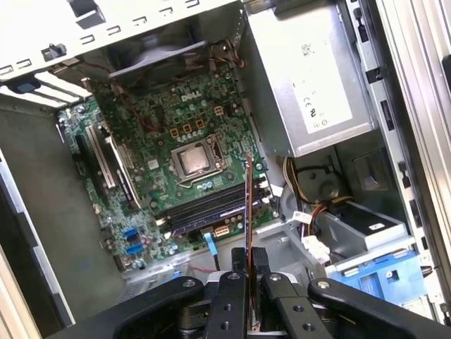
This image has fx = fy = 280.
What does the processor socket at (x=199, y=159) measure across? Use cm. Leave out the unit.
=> 4.7
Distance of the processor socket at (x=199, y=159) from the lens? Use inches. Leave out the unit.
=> 15.1
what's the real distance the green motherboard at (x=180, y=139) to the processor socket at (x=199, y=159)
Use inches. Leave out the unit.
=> 1.5
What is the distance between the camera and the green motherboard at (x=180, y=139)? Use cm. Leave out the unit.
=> 38.3
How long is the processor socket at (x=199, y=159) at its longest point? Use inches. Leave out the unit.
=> 2.7
